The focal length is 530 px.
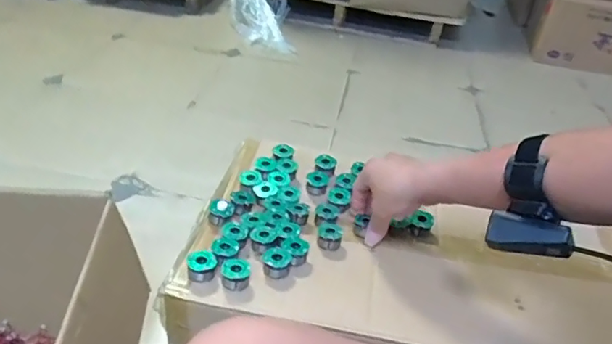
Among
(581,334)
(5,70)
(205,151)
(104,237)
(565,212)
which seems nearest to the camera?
(565,212)

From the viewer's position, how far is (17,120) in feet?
5.422

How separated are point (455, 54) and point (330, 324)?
6.728 feet

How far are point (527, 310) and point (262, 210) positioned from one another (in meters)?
0.339

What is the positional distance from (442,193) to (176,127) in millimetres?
1234

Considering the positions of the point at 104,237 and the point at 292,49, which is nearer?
the point at 104,237

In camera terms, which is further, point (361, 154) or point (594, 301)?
point (361, 154)

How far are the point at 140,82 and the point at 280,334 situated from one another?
1723mm

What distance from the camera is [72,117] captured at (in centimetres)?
176.2

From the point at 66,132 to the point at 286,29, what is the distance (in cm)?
110.8

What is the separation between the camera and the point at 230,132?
1625mm

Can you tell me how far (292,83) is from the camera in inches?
80.04

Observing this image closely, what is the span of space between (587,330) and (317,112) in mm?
1466

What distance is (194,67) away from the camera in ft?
6.486

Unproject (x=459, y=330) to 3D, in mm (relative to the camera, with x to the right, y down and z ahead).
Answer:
(160, 165, 550)

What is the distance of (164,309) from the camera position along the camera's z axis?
571mm

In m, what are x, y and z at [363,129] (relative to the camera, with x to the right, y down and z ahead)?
(0.213, -0.157, 1.954)

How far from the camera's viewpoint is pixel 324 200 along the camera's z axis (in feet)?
2.426

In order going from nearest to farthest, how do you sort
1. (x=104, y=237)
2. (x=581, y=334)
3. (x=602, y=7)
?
(x=581, y=334) < (x=104, y=237) < (x=602, y=7)

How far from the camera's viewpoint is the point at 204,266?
571 millimetres

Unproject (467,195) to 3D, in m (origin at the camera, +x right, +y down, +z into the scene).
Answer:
(0.166, 0.024, 0.544)

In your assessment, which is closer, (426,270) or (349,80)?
(426,270)

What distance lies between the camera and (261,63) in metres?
2.036
